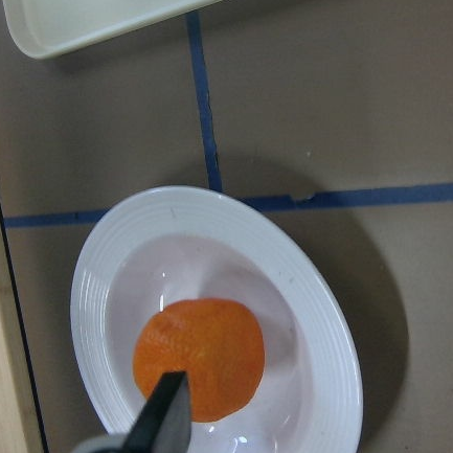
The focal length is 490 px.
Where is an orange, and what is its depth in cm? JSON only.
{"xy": [208, 338], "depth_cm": 27.2}
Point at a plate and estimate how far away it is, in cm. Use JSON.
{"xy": [172, 244], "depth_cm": 31.2}
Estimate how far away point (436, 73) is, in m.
0.247
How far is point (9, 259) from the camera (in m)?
0.442
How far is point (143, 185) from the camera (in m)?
0.349
